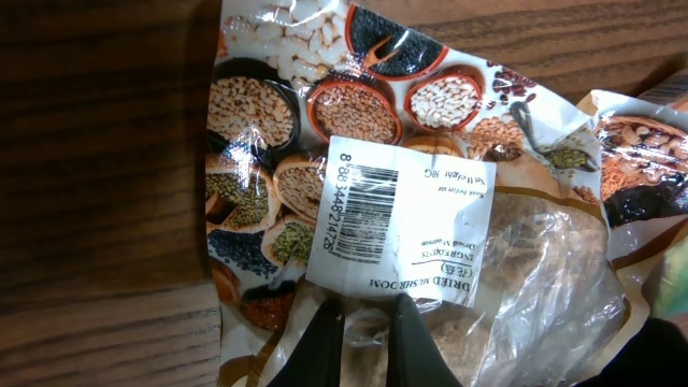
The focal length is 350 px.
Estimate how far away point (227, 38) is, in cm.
7.3
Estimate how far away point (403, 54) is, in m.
0.084
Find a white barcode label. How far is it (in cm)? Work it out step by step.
Location: (406, 198)
Edge pixels: (319, 211), (484, 240)
Apparent span = √((484 − 319)² + (240 − 211)²) = 168 px
True span ≈ 4.4 cm
Depth = focal length × true span ÷ apparent span = 350 × 4.4 ÷ 168 = 9.2 cm
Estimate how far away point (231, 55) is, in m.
0.075
